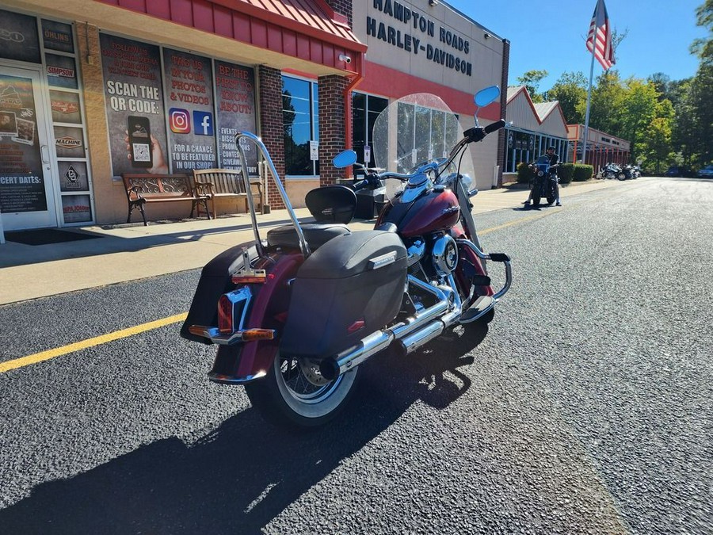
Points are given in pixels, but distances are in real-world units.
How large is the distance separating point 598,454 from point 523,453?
13.1 inches

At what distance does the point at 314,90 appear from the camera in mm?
13367

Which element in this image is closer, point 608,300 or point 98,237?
point 608,300

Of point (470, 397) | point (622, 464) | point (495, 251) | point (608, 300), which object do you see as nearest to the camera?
point (622, 464)

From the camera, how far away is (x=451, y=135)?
3.92 meters

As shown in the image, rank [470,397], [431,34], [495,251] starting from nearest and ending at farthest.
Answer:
[470,397], [495,251], [431,34]

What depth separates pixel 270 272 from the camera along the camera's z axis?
2252 mm

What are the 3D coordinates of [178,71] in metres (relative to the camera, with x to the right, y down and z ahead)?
(-3.72, -4.10, 10.15)

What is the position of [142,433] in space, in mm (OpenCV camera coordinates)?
(-1027, 796, 2332)

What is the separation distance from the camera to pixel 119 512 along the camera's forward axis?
1.80m

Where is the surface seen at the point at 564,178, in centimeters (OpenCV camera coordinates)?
(1273, -543, 2969)

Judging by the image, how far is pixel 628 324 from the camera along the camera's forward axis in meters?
3.95

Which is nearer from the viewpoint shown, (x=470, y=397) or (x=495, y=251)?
(x=470, y=397)

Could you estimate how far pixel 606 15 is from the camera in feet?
99.6

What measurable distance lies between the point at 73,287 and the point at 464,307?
3866 mm

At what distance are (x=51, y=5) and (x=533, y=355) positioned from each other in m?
7.90

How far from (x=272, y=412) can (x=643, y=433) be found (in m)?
1.78

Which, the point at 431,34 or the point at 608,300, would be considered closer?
the point at 608,300

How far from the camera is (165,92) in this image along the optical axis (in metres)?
9.94

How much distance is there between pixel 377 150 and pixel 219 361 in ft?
7.77

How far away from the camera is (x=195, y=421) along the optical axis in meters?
2.46

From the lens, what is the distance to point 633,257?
6684 millimetres

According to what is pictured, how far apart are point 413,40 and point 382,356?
17016 millimetres
